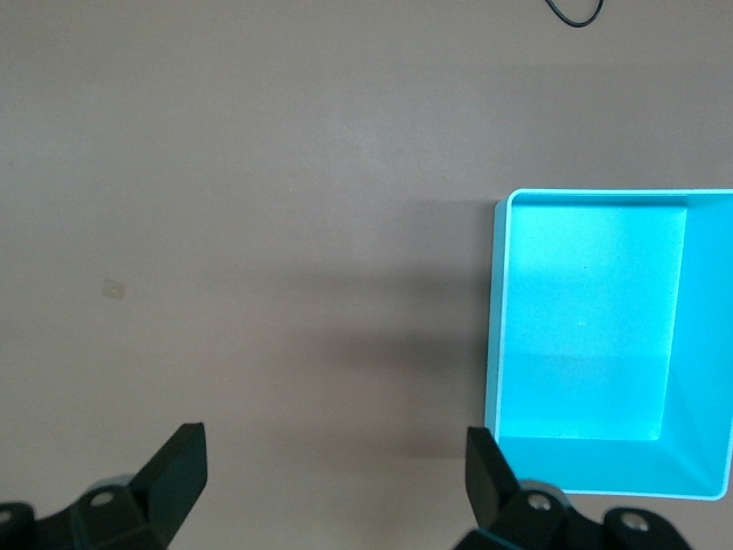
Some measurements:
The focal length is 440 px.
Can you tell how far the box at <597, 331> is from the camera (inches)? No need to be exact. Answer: Depth: 21 in.
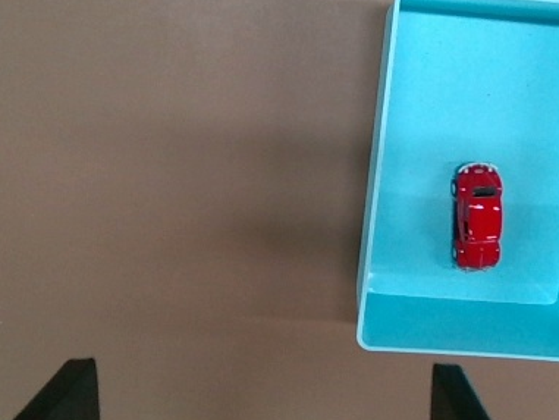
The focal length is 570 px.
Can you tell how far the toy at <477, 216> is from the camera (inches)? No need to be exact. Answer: Depth: 21 in.
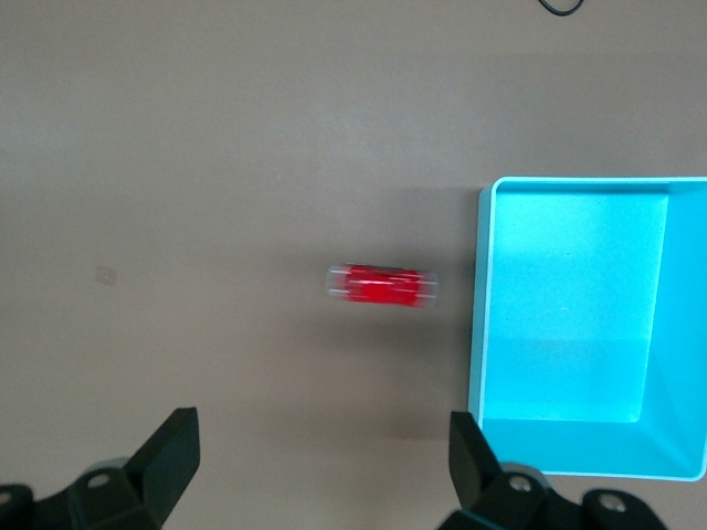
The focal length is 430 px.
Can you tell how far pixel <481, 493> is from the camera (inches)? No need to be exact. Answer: Depth: 4 in.
